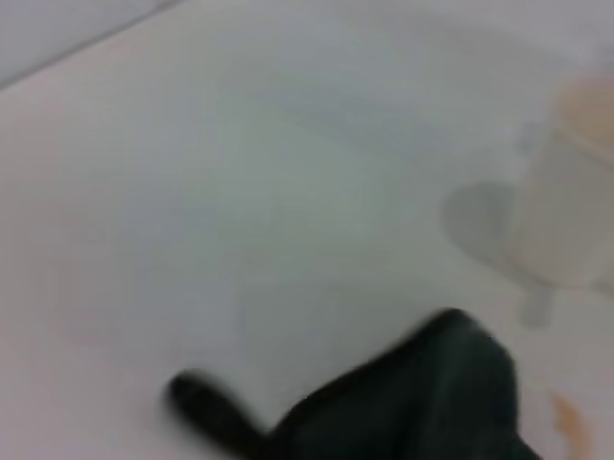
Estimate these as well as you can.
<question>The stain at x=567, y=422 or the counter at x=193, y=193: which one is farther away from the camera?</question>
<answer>It would be the counter.</answer>
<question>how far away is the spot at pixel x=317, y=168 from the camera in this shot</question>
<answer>335mm or so.</answer>
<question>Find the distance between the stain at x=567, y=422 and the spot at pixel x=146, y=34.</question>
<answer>approx 363mm</answer>
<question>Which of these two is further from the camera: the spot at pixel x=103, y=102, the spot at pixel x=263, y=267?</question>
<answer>The spot at pixel x=103, y=102 is farther.</answer>
